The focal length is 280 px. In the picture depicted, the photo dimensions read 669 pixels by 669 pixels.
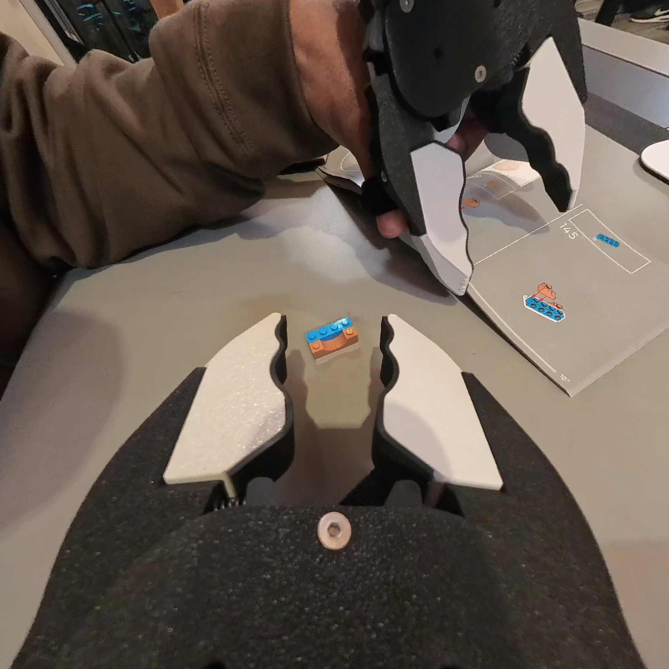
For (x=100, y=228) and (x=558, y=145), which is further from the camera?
(x=100, y=228)

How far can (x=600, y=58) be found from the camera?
36.3 centimetres

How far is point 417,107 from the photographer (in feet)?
0.41

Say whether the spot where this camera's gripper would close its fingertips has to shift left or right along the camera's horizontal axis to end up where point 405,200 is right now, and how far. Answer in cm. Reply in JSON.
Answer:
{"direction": "right", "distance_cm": 3.7}

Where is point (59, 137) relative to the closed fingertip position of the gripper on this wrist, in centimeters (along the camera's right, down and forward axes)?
(-20.7, -14.1, 6.7)

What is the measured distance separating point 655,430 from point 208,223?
0.37 meters

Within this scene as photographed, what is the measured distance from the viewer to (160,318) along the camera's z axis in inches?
9.20

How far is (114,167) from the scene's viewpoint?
0.22m

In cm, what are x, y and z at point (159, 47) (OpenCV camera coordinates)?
(-10.7, -17.6, 17.2)

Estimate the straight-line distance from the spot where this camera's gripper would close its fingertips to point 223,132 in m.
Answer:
0.15

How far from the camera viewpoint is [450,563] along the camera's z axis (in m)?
0.05

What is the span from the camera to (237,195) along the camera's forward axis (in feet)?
0.82

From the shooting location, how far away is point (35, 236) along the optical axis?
244 millimetres

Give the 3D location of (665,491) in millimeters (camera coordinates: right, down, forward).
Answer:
(153, 73, 130)

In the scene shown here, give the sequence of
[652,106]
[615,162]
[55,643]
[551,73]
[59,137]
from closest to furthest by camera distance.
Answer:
[55,643] < [551,73] < [59,137] < [615,162] < [652,106]

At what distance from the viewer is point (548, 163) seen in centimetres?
15.9

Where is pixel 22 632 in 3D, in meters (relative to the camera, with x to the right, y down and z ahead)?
(-0.151, 0.145, 0.136)

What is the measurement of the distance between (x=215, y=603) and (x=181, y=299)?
24.1 cm

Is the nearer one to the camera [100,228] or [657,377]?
[657,377]

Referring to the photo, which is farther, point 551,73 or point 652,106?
point 652,106

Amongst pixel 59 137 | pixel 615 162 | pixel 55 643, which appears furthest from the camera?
pixel 615 162

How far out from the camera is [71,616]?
43 mm

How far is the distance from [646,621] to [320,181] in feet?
1.21

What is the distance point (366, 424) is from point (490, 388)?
0.08m

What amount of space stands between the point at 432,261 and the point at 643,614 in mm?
176

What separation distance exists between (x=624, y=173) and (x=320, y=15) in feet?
0.92

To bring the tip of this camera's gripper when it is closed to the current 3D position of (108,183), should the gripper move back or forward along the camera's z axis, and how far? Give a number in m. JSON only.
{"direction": "forward", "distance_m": 0.079}
